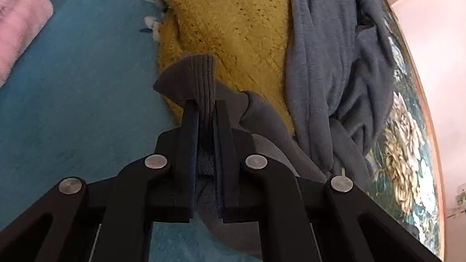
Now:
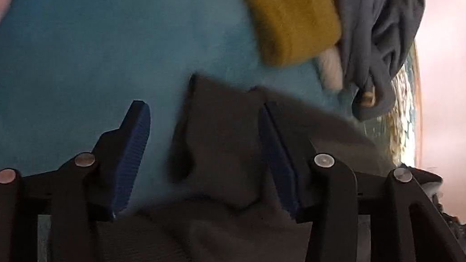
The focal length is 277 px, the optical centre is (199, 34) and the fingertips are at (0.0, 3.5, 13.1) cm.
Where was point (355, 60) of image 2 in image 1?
[316, 149]
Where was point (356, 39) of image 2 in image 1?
[312, 131]
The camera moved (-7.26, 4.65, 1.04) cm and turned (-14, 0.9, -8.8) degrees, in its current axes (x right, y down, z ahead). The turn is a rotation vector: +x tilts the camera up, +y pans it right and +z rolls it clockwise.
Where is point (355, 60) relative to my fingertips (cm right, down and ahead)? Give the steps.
In image 1: (316, 149)
Lens distortion: too large to triangulate
Estimated depth ≈ 28.6 cm
Right of the camera ≈ 18.1 cm
Down from the camera ≈ 3.1 cm
Offset = (right, down, depth) - fingertips = (18.1, 3.1, 28.6) - (0.0, 3.5, 13.1) = (18.1, -0.4, 15.5) cm
Between the fingers? no
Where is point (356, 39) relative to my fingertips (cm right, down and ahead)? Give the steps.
In image 1: (312, 131)
Lens distortion: too large to triangulate
Estimated depth ≈ 28.0 cm
Right of the camera ≈ 17.8 cm
Down from the camera ≈ 0.6 cm
Offset = (right, down, depth) - fingertips = (17.8, 0.6, 28.0) - (0.0, 3.5, 13.1) = (17.8, -2.9, 14.9) cm
Between the fingers? no
